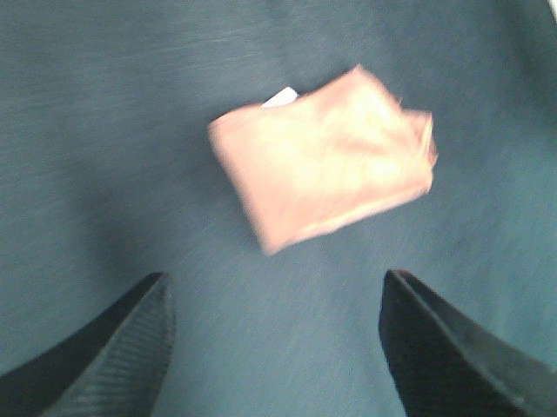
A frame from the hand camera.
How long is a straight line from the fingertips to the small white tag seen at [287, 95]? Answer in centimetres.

30.6

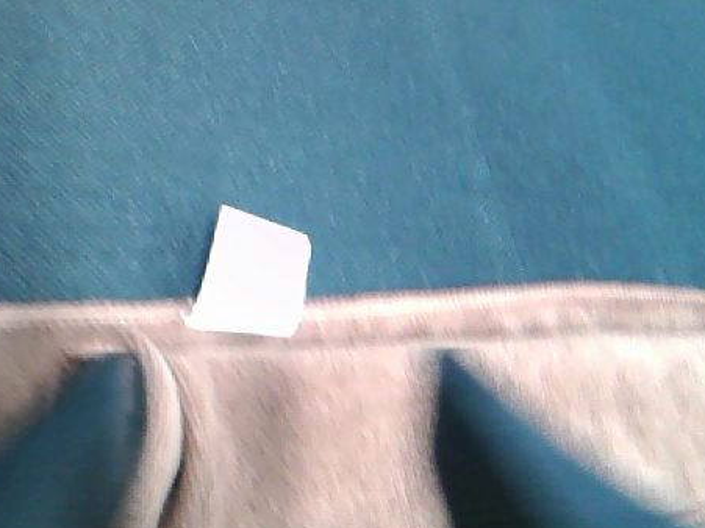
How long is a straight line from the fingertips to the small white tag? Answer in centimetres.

9.0

